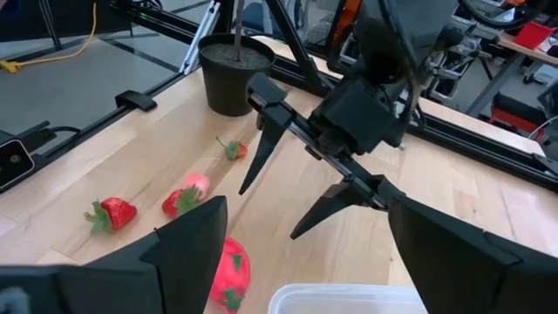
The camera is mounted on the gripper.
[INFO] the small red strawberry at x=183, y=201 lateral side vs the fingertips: left
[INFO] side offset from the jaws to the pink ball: left 4.2 inches
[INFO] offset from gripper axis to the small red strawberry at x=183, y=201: left 4.5 inches / down 3.6 inches
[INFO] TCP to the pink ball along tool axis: 7.9 inches
